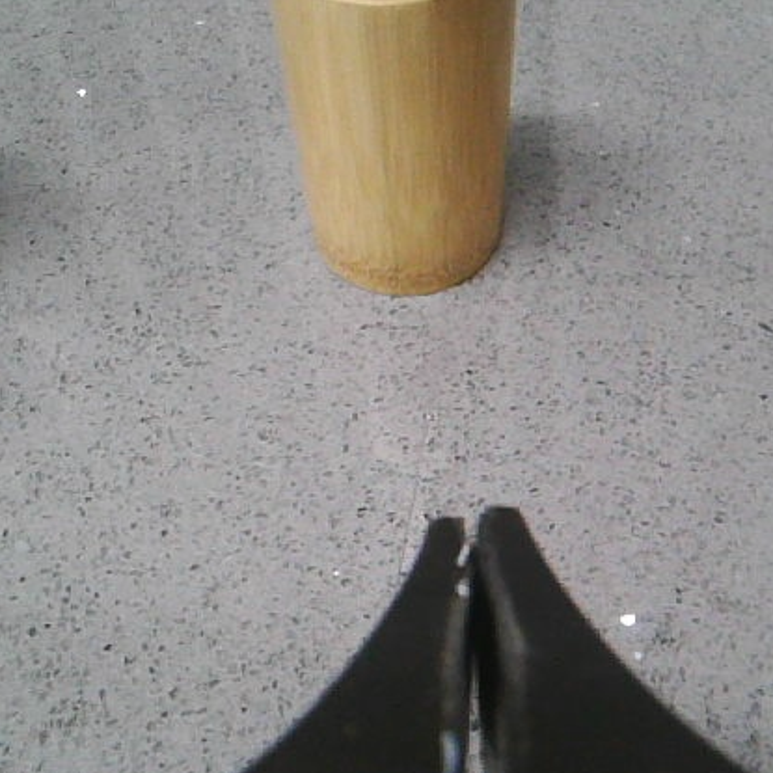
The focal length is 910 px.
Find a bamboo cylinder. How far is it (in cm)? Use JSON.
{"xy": [369, 73], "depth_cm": 27.6}
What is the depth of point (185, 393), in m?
0.33
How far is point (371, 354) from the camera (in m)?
0.34
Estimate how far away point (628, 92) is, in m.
0.45
